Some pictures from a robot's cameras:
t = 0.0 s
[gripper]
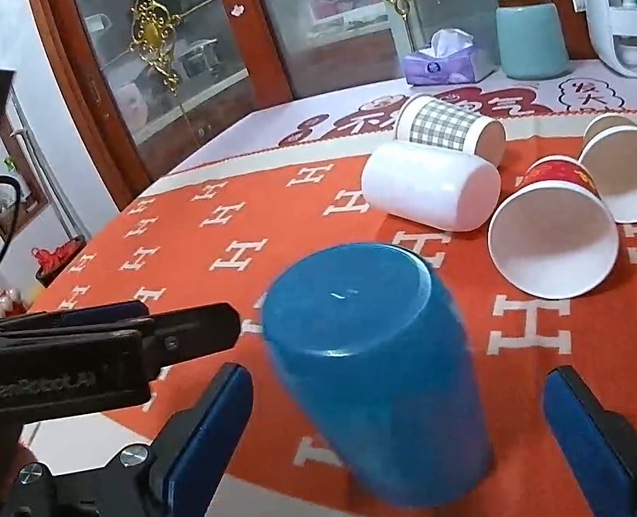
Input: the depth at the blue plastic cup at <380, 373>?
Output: 11 cm
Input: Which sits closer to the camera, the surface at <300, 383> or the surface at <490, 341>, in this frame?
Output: the surface at <300, 383>
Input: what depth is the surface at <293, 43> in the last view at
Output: 91 cm
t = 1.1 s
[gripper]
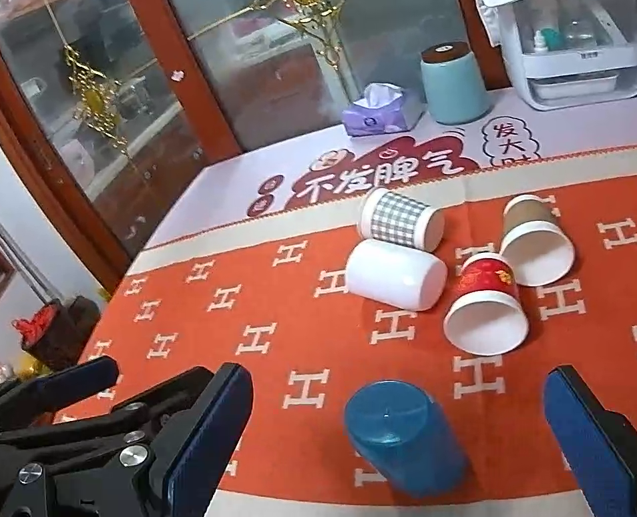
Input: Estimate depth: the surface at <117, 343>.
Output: 66 cm
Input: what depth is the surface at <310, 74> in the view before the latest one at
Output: 94 cm
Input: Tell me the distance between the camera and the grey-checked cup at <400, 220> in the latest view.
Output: 49 cm
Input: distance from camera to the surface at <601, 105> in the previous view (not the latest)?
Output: 42 cm
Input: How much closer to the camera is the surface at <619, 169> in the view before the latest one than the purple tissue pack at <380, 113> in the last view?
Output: 55 cm
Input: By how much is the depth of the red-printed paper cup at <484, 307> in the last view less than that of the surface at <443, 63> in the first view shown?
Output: 30 cm
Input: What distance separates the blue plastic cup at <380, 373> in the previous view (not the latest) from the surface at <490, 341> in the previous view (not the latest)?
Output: 14 cm
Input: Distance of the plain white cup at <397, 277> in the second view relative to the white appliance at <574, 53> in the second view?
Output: 53 cm
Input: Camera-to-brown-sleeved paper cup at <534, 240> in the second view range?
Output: 38 cm
